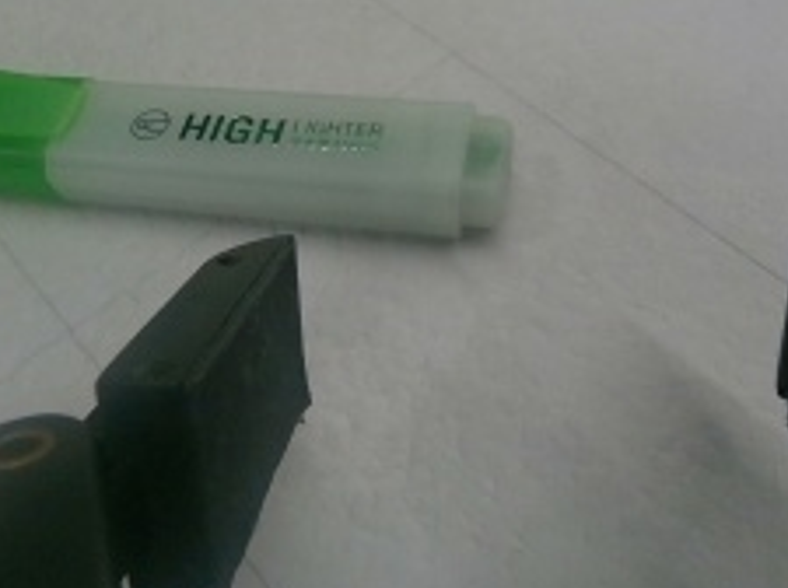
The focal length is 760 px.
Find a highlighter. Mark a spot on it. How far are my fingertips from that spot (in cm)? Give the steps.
Where the fingertips would meet: at (535, 288), depth ≈ 11.2 cm
Highlighter: at (190, 152), depth ≈ 13.6 cm
Ahead = object depth - fingertip depth = 13.6 - 11.2 = 2.4 cm
Right of the fingertips ≈ -6.0 cm
Down from the fingertips ≈ -2.3 cm
Straight-line distance = sqrt(ahead^2 + right^2 + down^2) = sqrt(2.4^2 + (-6.0)^2 + (-2.3)^2) = 6.9 cm
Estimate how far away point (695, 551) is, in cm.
11.2
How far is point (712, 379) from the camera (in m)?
0.126
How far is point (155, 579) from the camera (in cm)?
6.9
